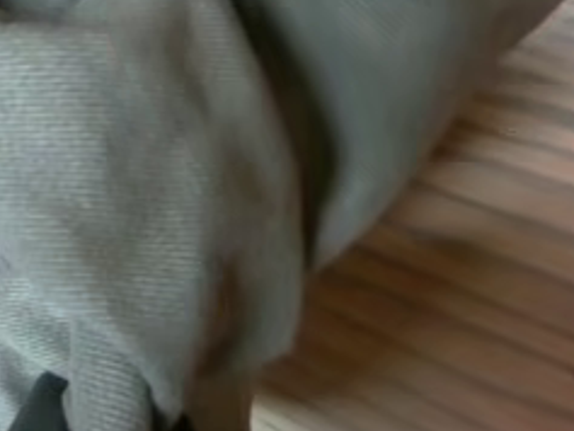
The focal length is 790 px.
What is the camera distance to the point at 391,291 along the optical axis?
0.21 m

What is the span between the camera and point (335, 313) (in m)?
0.22

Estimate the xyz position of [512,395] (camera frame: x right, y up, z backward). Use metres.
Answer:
(0.052, -0.043, -0.213)

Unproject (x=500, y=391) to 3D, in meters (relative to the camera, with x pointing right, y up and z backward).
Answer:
(0.050, -0.042, -0.213)

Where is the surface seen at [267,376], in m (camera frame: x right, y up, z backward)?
(-0.006, -0.044, -0.228)

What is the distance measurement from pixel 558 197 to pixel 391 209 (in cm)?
3.7

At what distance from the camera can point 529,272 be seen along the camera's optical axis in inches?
8.12

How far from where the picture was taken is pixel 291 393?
0.23 m

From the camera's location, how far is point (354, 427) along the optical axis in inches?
8.81

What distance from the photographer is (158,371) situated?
0.09 meters

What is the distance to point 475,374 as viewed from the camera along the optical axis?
0.701 feet

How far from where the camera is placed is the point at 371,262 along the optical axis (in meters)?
0.21

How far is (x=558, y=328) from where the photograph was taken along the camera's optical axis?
0.679ft
